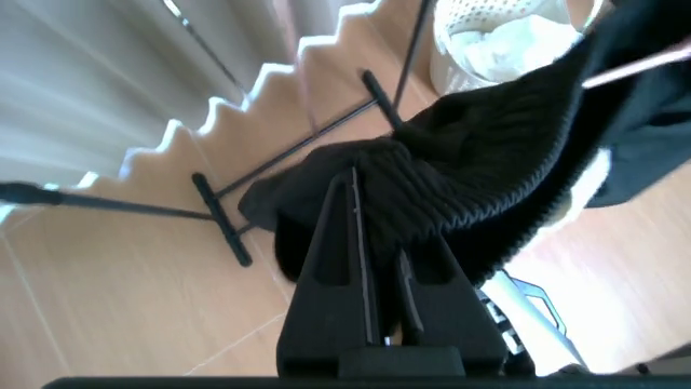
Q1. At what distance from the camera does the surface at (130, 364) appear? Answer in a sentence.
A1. The surface at (130, 364) has a depth from the camera of 128 cm.

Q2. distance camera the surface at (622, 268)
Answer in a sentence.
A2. Relative to the camera, the surface at (622, 268) sits at a depth of 126 cm.

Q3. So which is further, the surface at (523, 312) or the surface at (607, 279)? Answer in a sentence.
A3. Looking at the surface at (523, 312) and the surface at (607, 279), the one further back is the surface at (607, 279).

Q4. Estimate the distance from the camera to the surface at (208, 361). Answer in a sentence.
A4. Along the camera's viewing axis, the surface at (208, 361) is 127 cm out.

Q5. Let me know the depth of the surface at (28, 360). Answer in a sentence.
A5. In camera coordinates, the surface at (28, 360) has a depth of 131 cm.

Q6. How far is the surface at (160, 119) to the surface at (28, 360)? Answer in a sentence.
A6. Measured point to point, the surface at (160, 119) and the surface at (28, 360) are 103 cm apart.

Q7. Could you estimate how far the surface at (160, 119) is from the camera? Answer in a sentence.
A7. Along the camera's viewing axis, the surface at (160, 119) is 130 cm out.

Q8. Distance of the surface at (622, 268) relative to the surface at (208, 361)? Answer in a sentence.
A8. The real-world distance between the surface at (208, 361) and the surface at (622, 268) is approximately 154 cm.

